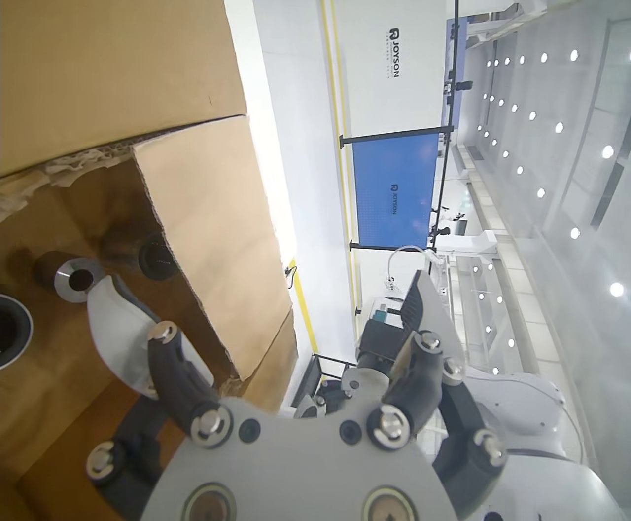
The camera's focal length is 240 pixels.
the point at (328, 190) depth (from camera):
2.6m.
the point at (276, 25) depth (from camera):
1.5m.
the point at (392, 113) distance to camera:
2.3m.
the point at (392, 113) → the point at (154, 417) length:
2.9m.
